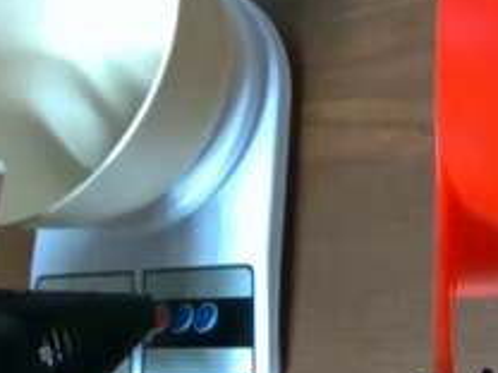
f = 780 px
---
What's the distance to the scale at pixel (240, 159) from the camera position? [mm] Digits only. 389
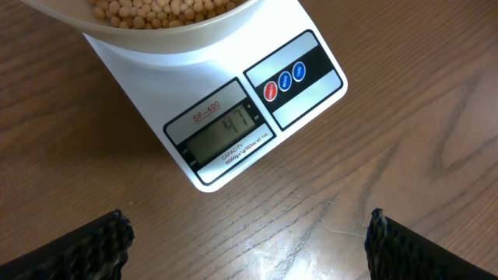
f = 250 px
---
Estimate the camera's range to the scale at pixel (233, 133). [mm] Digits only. 194
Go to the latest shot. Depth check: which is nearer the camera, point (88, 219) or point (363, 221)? point (88, 219)
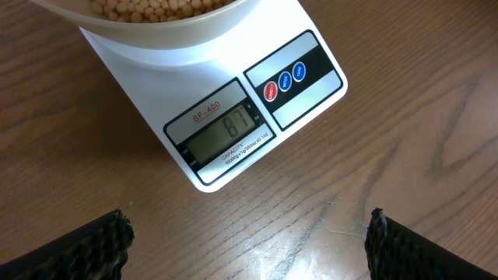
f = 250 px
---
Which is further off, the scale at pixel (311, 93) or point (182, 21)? scale at pixel (311, 93)
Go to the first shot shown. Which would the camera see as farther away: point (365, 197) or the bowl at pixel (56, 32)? bowl at pixel (56, 32)
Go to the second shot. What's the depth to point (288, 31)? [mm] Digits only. 203
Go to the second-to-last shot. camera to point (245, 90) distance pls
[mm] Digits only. 196
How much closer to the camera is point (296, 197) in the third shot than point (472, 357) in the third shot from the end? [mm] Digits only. 107
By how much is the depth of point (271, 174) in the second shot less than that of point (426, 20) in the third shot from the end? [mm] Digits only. 163
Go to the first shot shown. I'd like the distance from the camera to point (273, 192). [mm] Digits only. 379
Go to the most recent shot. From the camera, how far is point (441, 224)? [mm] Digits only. 232
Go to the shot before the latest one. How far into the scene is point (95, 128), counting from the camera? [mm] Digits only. 194
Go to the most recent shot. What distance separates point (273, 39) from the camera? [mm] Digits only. 201
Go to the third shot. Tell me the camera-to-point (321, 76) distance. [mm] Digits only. 210
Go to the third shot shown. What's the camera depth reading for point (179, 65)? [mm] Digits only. 185
